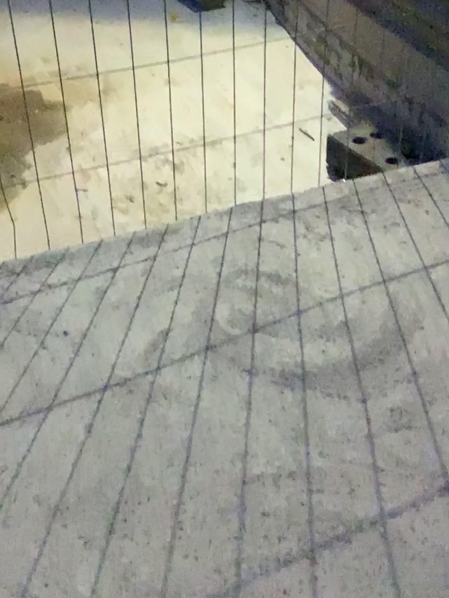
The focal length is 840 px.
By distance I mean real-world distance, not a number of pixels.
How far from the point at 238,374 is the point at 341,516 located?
0.46 meters

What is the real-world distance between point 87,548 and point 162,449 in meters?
0.28

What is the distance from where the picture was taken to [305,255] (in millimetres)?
2397

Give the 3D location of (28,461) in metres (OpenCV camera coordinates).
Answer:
(-0.42, 0.35, 1.81)

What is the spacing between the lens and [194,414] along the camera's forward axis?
191 centimetres

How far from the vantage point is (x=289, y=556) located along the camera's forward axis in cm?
160

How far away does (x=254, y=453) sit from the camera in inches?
71.3

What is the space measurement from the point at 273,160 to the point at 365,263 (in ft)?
4.15

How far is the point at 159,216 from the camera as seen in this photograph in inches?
122

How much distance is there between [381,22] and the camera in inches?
142

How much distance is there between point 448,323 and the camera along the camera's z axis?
84.0 inches

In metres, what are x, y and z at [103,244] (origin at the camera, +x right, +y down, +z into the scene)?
(-0.37, -0.17, 2.55)

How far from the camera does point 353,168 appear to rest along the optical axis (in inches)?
132

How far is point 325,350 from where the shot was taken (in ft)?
6.79

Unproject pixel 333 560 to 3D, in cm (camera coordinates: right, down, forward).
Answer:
(20, 49, 159)
